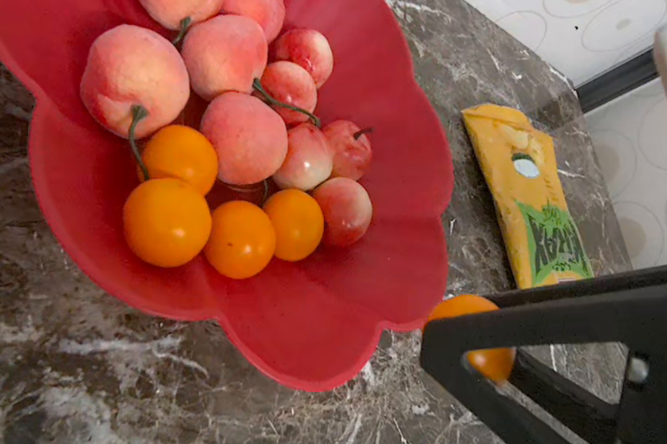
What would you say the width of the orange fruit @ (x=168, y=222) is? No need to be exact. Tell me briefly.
0.03 m or so.
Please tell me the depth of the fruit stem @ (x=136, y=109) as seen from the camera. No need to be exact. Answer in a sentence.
Its depth is about 0.21 m.
